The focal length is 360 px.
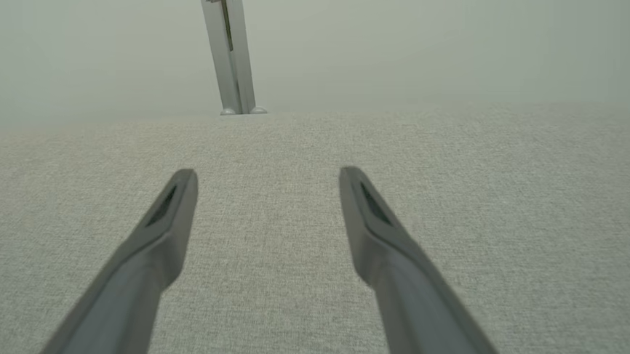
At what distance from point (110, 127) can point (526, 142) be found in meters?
0.471

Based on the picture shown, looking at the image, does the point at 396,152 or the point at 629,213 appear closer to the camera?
the point at 629,213

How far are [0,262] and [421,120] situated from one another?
413 mm

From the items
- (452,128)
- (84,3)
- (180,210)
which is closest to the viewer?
(180,210)

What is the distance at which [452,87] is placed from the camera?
0.751m

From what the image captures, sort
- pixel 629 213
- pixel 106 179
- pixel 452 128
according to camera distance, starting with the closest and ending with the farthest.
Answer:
1. pixel 629 213
2. pixel 106 179
3. pixel 452 128

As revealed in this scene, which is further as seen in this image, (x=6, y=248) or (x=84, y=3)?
(x=84, y=3)

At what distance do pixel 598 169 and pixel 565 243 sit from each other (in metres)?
0.111

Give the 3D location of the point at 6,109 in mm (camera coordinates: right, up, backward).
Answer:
(-760, 164, -763)

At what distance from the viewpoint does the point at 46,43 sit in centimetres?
67.6

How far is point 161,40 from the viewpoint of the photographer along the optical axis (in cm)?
68.2

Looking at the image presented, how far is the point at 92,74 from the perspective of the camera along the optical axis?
28.29 inches

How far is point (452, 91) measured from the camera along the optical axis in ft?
2.482

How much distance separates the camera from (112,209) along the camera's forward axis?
0.289 meters

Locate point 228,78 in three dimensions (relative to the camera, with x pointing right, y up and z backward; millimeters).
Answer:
(-182, 209, -733)

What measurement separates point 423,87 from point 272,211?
1.853 ft

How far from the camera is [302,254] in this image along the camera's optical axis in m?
0.251

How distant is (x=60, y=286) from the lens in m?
0.228

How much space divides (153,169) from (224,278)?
164mm

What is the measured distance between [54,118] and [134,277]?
94.2cm

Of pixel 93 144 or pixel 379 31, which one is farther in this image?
pixel 379 31

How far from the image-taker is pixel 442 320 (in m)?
0.070

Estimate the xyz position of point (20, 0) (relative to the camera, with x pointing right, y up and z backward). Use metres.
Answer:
(-0.603, 0.364, -0.622)
